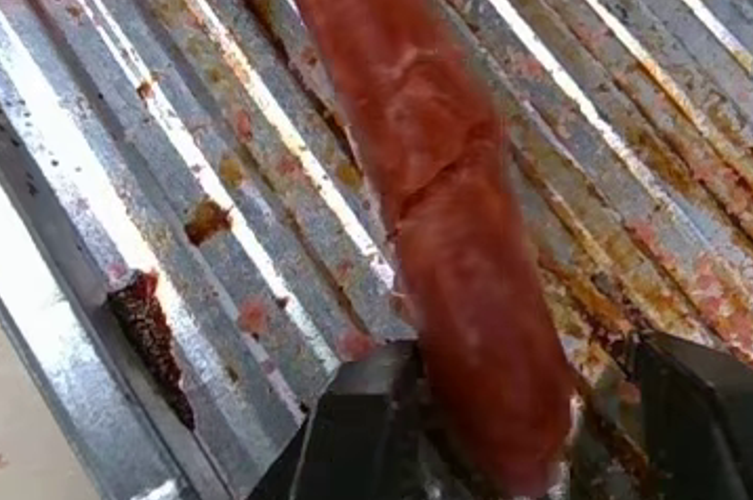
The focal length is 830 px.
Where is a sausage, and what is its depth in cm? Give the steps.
Location: (430, 137)
Edges: (372, 188), (505, 142)
Apparent size = sqrt((505 - 372)**2 + (188 - 142)**2) = 141 px
Physical size ~ 1.7 cm
Depth = focal length * physical size / apparent size = 830 * 1.7 / 141 = 10.0 cm
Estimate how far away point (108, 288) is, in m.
0.103
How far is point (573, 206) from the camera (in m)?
0.114
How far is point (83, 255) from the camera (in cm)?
10.4
